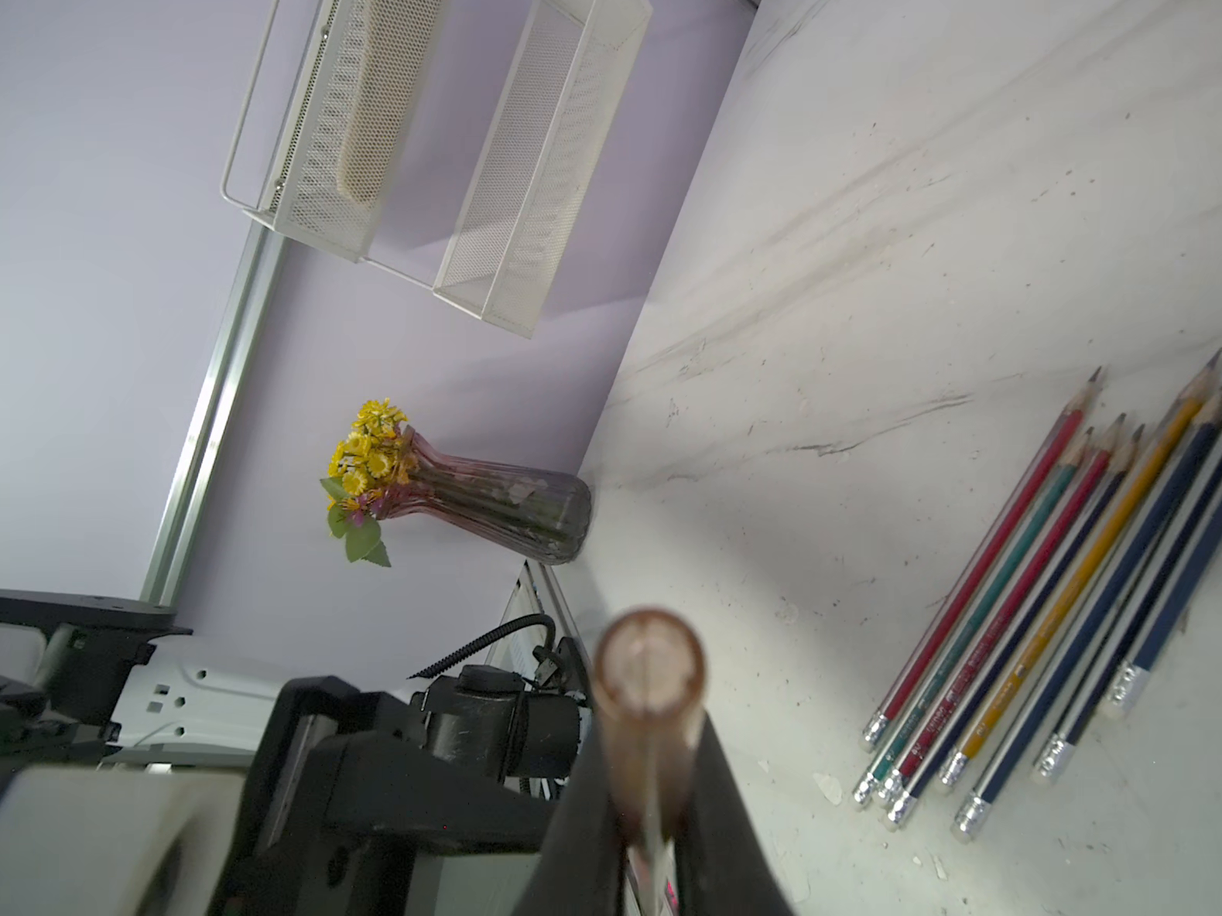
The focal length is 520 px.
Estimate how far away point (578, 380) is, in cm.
70.2
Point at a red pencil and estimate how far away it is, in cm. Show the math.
Position in the image: (1074, 411)
Endpoints: (867, 746), (1101, 369)
Size in pixels = √((1101 − 867)² + (746 − 369)²) = 444 px
Physical size ≈ 18.8 cm
Depth = focal length × physical size / size in pixels = 520 × 18.8 / 444 = 22.0 cm
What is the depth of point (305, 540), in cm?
62.8
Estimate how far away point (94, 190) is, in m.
0.48
